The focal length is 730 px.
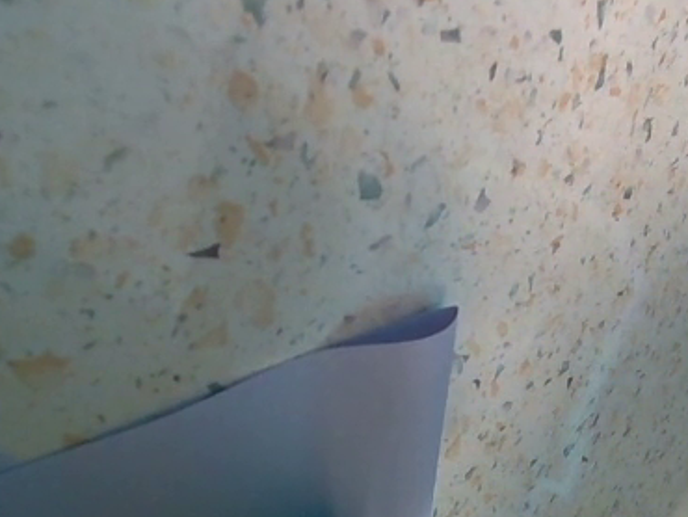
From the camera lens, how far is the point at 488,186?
91 millimetres

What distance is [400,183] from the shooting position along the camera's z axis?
7.9 centimetres

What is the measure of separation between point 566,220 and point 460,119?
0.035 m

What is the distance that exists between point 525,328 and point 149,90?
75mm

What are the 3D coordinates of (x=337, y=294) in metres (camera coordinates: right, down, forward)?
(-0.001, 0.004, 0.078)

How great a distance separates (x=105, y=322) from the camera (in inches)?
2.30

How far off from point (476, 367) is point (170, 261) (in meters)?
0.058

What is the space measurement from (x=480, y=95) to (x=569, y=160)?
26mm

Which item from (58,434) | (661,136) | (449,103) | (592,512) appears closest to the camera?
(58,434)

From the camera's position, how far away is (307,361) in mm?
77

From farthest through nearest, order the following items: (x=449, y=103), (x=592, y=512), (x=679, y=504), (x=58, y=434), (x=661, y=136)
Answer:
(x=679, y=504) → (x=592, y=512) → (x=661, y=136) → (x=449, y=103) → (x=58, y=434)

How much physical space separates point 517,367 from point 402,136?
0.173 ft

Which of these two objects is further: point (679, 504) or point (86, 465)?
point (679, 504)

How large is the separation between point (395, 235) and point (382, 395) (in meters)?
0.020

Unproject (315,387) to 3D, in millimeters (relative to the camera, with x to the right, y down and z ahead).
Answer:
(-3, 14, 78)

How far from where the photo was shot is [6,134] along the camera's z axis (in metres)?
0.048

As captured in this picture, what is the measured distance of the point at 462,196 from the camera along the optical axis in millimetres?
87

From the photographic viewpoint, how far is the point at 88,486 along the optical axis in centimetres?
6.1

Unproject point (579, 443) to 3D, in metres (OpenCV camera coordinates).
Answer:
(0.049, 0.038, 0.148)

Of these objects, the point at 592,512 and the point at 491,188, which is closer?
the point at 491,188

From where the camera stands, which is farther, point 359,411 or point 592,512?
point 592,512

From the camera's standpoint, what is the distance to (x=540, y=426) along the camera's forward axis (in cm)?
13.0

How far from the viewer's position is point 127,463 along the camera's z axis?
2.49 inches
